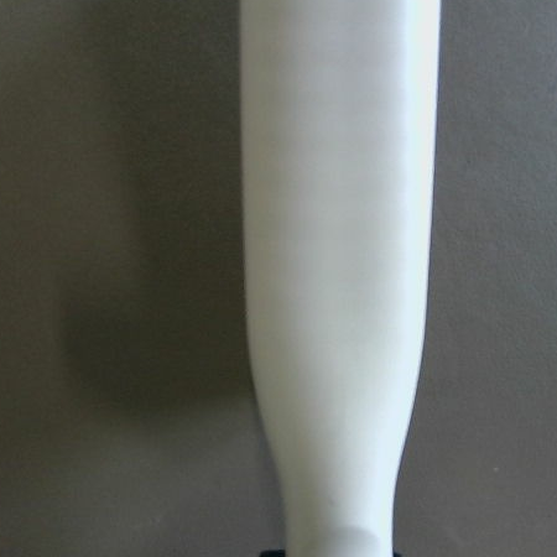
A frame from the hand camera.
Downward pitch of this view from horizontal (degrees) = 83
